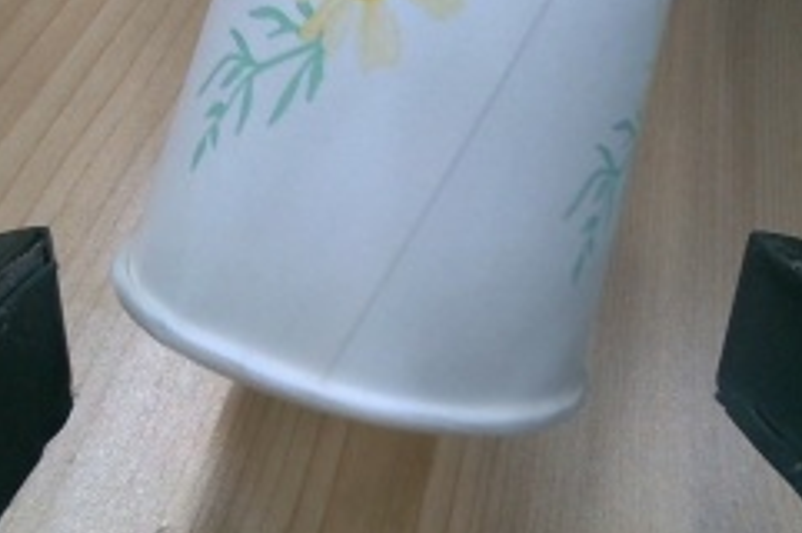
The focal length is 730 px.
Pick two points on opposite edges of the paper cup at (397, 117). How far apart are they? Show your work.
True span ≈ 5.4 cm
Endpoints: (191, 72), (626, 168)
Span in pixels = √((626 - 191)² + (168 - 72)²) = 445 px
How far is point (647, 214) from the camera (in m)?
0.179
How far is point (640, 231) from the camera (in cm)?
17.7
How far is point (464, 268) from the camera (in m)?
0.080
